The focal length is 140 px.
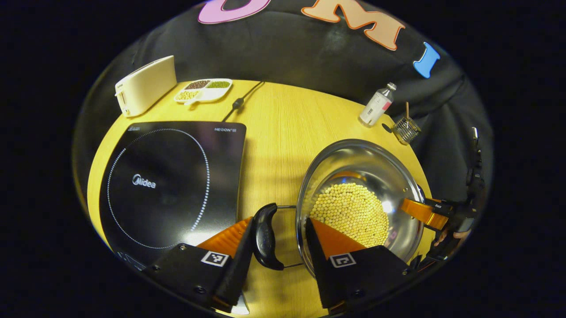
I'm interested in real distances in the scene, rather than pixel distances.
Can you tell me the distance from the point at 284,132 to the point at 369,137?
10.07 inches

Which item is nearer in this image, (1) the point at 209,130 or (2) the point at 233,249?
(2) the point at 233,249

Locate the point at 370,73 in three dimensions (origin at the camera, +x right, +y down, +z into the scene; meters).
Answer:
(0.305, -0.352, 0.327)

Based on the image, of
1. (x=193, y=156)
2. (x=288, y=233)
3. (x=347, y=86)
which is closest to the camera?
(x=193, y=156)

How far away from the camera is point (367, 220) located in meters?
0.180

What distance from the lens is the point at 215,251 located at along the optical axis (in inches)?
2.73

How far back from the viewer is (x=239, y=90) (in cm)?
34.0

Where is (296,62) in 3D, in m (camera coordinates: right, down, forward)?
(0.040, -0.351, 0.336)

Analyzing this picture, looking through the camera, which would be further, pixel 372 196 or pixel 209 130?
pixel 372 196

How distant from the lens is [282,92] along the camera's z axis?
1.234ft

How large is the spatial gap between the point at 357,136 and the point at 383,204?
21.8cm

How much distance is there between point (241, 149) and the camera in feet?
0.586

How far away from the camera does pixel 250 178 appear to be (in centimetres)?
20.9

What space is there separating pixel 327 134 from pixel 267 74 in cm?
30.7

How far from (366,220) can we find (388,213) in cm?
5.9

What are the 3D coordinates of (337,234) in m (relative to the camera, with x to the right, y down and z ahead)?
(0.047, 0.071, 0.101)

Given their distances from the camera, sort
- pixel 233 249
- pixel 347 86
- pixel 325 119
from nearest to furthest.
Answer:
pixel 233 249 < pixel 325 119 < pixel 347 86

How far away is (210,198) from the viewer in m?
0.132

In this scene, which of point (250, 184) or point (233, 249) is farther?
point (250, 184)

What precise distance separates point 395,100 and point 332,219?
2.036ft

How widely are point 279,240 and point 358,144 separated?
185mm

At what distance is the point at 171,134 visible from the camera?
0.528ft

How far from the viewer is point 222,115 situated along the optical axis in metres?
0.269
